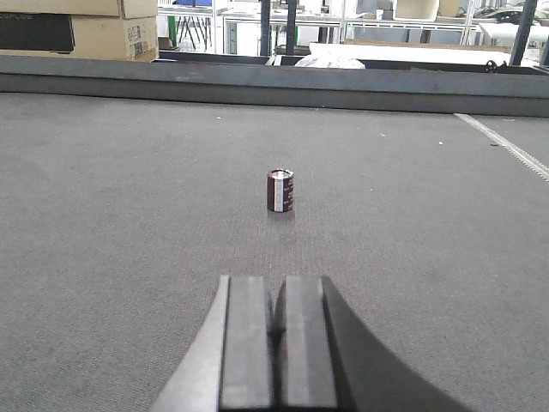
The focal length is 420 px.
For the log: distance between the surface at 219,175 and the surface at 82,275 in meters?
0.242
Give a pixel on a capacitor, and its distance along the optical axis in meters.
280,190, 0.472 m
